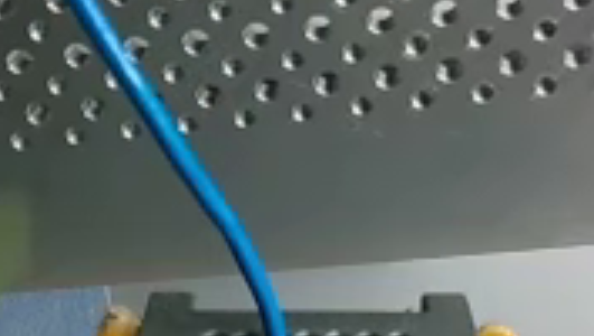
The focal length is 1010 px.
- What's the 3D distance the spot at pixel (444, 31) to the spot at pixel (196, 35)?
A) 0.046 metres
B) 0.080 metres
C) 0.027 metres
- B
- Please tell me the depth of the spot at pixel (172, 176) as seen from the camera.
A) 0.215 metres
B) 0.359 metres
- B
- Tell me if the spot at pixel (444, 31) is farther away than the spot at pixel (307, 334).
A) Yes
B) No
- A
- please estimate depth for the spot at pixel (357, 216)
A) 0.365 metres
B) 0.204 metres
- A
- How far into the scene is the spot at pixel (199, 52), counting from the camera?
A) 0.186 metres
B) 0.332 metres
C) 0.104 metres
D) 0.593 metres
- B
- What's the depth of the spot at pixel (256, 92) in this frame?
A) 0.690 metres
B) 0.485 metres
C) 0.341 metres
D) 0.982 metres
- C
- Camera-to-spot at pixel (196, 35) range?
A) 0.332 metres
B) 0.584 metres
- A
